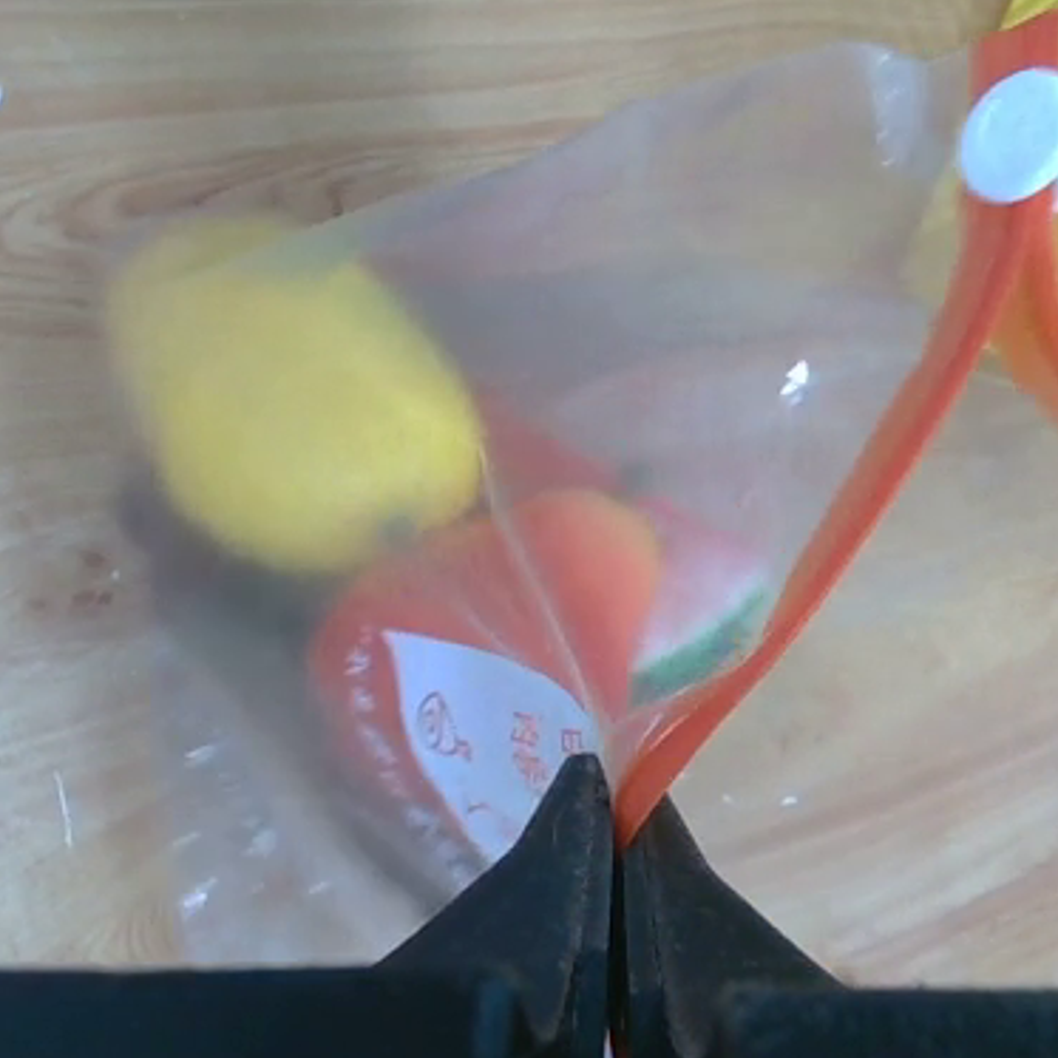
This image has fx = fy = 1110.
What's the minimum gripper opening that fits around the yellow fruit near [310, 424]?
around 87 mm
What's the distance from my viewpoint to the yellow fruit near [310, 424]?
around 331 mm
